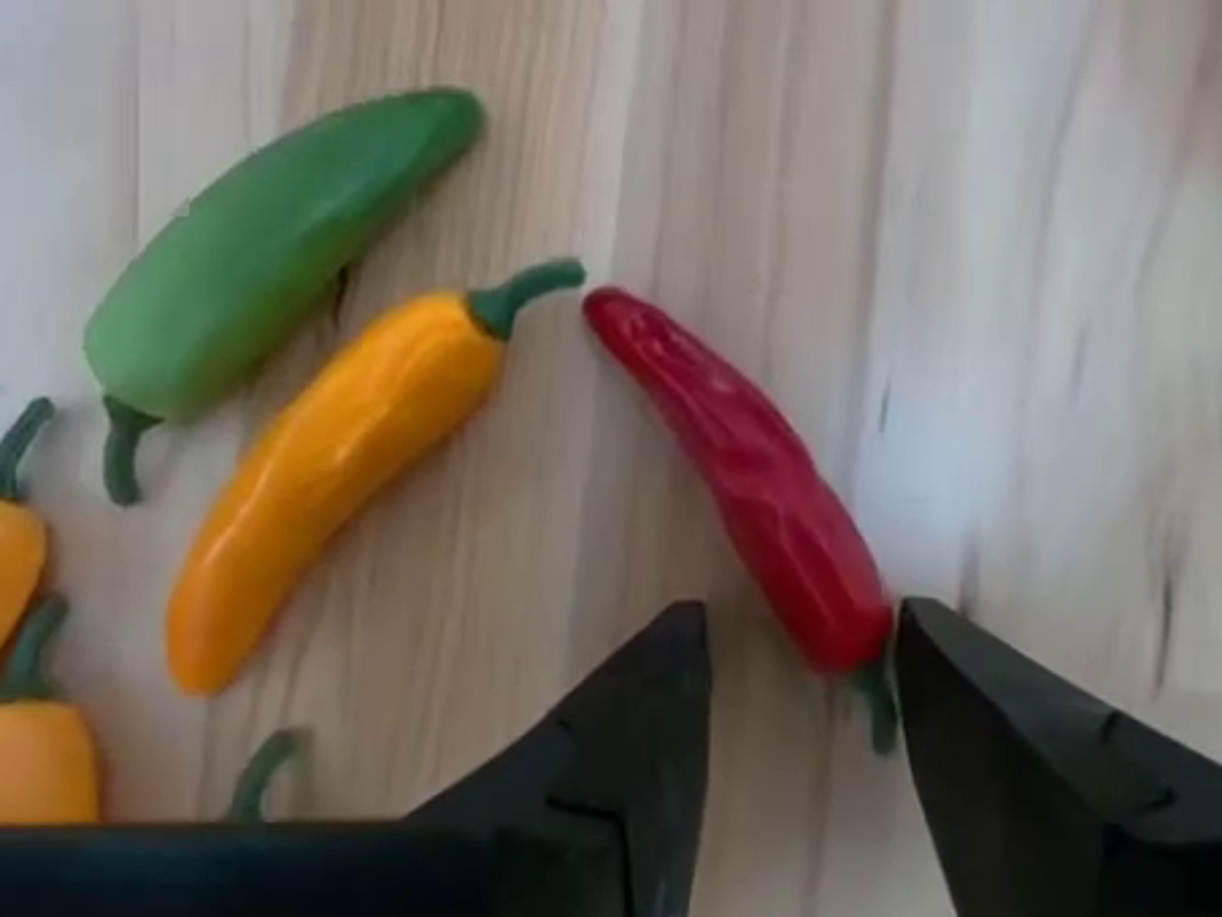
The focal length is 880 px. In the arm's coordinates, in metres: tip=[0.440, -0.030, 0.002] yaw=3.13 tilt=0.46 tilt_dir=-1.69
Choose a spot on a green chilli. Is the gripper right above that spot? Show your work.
Green chilli: at (258, 242)
Going straight down, the gripper lands at: (802, 641)
Gap right in the picture ≈ -0.064 m
Gap up in the picture ≈ 0.046 m
Picture right, in the arm's axes = (cos(yaw), sin(yaw)) = (cos(3.13), sin(3.13)) = (-1.000, 0.012)
Picture up, in the arm's axes = (-sin(yaw), cos(yaw)) = (-0.012, -1.000)
Move = gap right × picture right + gap up × picture up = -0.064 × (-1.000, 0.012) + 0.046 × (-0.012, -1.000) = (0.063, -0.047) m
Target = tip + move = (0.440, -0.030) + (0.063, -0.047) = (0.503, -0.077) m
Length of the move = √(0.063² + (-0.047)²) = 0.079 m
Lined up (within 0.02 m)? 0.079 ≥ 0.02, so no
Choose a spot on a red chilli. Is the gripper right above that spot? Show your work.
Red chilli: at (750, 480)
Going straight down, the gripper lands at: (802, 641)
Gap right in the picture ≈ -0.007 m
Gap up in the picture ≈ 0.019 m
Picture right, in the arm's axes = (cos(yaw), sin(yaw)) = (cos(3.13), sin(3.13)) = (-1.000, 0.012)
Picture up, in the arm's axes = (-sin(yaw), cos(yaw)) = (-0.012, -1.000)
Move = gap right × picture right + gap up × picture up = -0.007 × (-1.000, 0.012) + 0.019 × (-0.012, -1.000) = (0.007, -0.019) m
Target = tip + move = (0.440, -0.030) + (0.007, -0.019) = (0.447, -0.049) m
Length of the move = √(0.007² + (-0.019)²) = 0.02025 m
Lined up (within 0.02 m)? 0.02025 ≥ 0.02, so no
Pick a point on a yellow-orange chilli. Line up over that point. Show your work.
Yellow-orange chilli: at (341, 474)
Going straight down, the gripper lands at: (802, 641)
Gap right in the picture ≈ -0.053 m
Gap up in the picture ≈ 0.019 m
Picture right, in the arm's axes = (cos(yaw), sin(yaw)) = (cos(3.13), sin(3.13)) = (-1.000, 0.012)
Picture up, in the arm's axes = (-sin(yaw), cos(yaw)) = (-0.012, -1.000)
Move = gap right × picture right + gap up × picture up = -0.053 × (-1.000, 0.012) + 0.019 × (-0.012, -1.000) = (0.053, -0.020) m
Target = tip + move = (0.440, -0.030) + (0.053, -0.020) = (0.493, -0.050) m
Length of the move = √(0.053² + (-0.020)²) = 0.057 m
Lined up before the move (within 0.02 m)? 0.057 ≥ 0.02, so no
